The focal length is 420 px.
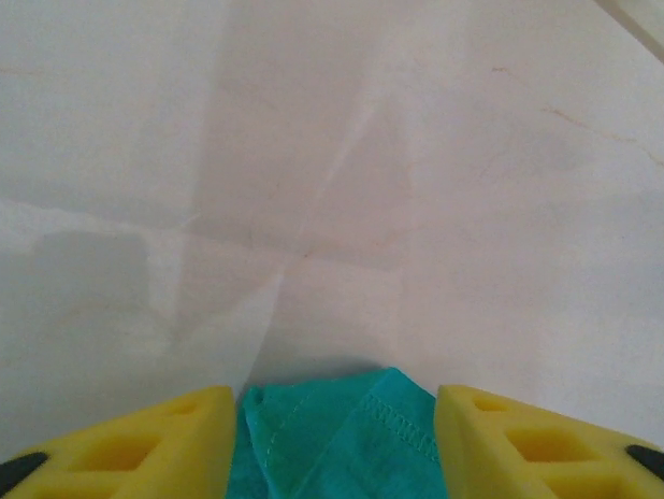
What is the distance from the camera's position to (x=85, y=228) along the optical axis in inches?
3.66

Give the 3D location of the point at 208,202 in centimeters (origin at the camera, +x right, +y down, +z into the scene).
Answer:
(-3.1, -1.2, 10.7)

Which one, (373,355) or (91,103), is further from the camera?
(373,355)

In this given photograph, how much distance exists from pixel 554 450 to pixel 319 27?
0.122m

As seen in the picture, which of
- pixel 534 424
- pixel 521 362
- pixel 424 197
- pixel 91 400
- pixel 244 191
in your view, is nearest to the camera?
pixel 534 424

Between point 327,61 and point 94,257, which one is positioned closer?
point 94,257

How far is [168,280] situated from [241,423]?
0.039 m

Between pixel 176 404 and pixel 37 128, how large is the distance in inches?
2.58

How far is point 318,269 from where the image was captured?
0.123 m

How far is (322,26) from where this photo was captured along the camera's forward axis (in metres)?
0.127

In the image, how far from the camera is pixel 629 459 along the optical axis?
61 mm

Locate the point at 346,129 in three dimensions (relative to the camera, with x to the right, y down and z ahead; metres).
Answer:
(0.004, -0.037, 0.130)

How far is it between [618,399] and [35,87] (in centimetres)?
25.6

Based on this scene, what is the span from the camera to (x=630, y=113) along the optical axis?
0.220 meters

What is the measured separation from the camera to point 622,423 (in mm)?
204

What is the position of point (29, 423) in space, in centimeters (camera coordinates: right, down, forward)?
(-6.3, 3.6, 8.6)

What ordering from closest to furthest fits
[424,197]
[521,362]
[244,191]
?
1. [244,191]
2. [424,197]
3. [521,362]

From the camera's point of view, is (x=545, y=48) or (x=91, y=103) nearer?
(x=91, y=103)

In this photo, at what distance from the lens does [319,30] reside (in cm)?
12.6

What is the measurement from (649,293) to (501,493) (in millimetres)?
218

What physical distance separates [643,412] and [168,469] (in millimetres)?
245

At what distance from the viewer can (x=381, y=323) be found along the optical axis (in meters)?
0.134

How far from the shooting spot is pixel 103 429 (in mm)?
72
